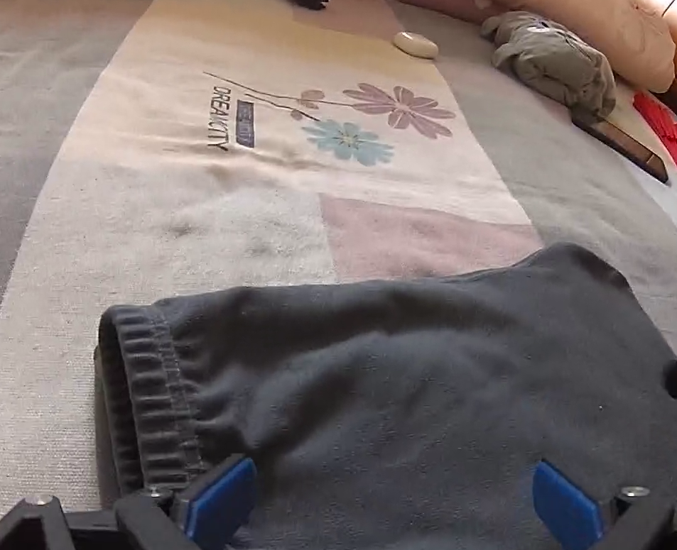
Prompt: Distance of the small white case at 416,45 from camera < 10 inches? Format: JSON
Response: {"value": false}

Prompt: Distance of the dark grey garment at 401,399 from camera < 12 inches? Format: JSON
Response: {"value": true}

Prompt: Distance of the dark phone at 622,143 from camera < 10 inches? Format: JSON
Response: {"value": false}

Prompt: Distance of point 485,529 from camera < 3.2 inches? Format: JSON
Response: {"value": false}

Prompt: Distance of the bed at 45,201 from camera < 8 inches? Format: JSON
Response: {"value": false}

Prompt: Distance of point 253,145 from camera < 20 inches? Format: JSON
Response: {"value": true}

